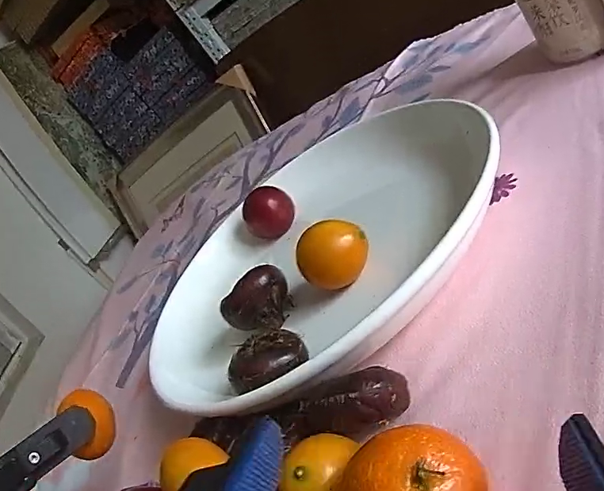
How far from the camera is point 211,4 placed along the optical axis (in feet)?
3.96

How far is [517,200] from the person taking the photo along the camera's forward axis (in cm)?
23.1

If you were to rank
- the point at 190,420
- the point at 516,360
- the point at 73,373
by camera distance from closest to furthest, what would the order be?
the point at 516,360, the point at 190,420, the point at 73,373

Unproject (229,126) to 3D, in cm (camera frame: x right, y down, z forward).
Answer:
(-21.0, -32.7, 132.2)

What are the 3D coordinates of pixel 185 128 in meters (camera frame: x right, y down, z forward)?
(-0.352, -0.339, 1.382)

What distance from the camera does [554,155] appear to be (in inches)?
9.35

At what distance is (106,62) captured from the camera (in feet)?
4.82

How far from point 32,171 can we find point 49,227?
0.19m

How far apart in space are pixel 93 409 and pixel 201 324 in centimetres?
12.9

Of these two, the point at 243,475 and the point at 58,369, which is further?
the point at 58,369

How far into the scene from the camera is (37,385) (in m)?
1.23

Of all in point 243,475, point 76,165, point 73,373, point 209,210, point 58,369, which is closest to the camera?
point 243,475

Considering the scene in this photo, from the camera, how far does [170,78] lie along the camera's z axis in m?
1.45

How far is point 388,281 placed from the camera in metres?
0.24

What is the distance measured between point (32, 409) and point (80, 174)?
77.9 centimetres

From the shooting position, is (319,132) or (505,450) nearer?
(505,450)

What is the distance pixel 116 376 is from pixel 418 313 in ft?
1.12

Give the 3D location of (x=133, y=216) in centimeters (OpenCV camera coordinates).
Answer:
(-57.9, -10.7, 159.8)

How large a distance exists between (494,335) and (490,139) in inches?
4.04

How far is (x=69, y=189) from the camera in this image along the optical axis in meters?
1.52

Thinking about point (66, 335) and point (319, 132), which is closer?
point (319, 132)

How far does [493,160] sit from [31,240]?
1506 mm

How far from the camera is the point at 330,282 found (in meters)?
0.26
